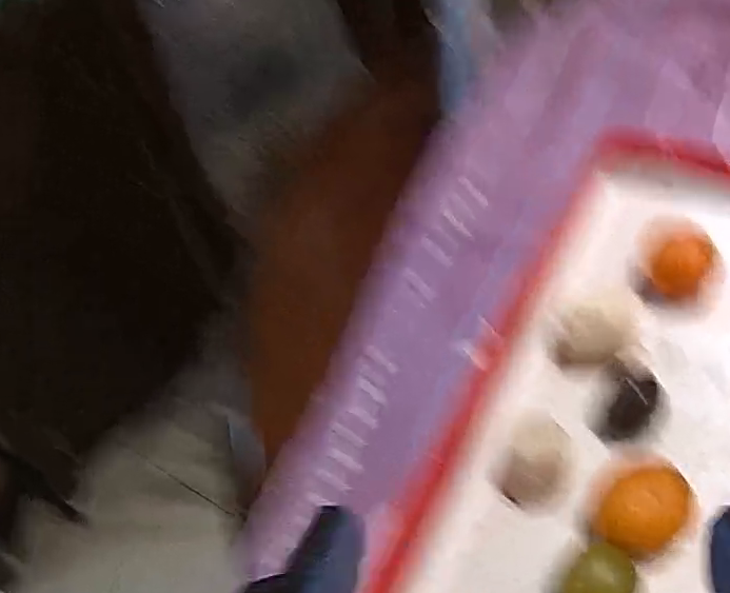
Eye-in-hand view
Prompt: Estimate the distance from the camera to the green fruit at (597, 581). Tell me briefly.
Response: The depth is 0.175 m.

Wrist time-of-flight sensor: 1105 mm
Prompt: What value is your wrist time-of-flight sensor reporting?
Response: My wrist time-of-flight sensor is reporting 1105 mm.

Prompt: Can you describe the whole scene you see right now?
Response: I see several roundish items, coloured orange, pale cream, dark and green, on a white surface edged in red, with a purple area beside it. To the left it is darker, with brown and grey shapes that are hard to make out. The view is blurry, and dark blue tips, probably my gripper's, show at the lower edges.

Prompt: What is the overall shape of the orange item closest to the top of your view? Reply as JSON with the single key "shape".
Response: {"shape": "round"}

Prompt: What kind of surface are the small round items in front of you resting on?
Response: They are resting on a white surface with a red border.

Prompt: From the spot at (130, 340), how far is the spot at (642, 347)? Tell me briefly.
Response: Close to 1.138 m.

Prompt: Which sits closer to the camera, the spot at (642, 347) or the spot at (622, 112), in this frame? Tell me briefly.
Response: The spot at (642, 347), by the look of it.

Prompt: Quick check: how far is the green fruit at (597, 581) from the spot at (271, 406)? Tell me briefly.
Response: It comes to 0.186 m.

